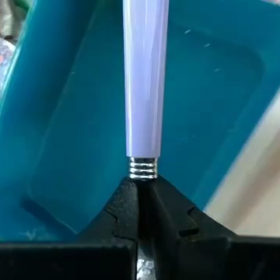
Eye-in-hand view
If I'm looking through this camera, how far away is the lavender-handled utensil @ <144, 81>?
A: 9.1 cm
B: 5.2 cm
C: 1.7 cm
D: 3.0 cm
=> A
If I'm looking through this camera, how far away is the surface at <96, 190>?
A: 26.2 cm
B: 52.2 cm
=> A
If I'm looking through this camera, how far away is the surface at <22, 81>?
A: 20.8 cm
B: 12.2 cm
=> A
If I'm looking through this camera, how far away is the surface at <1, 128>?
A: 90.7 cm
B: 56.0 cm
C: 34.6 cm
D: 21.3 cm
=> D
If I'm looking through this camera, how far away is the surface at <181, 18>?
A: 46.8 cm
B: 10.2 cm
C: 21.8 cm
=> C
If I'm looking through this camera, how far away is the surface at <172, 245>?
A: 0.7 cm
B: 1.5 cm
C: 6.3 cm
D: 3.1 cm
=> C
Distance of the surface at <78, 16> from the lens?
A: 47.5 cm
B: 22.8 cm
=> B
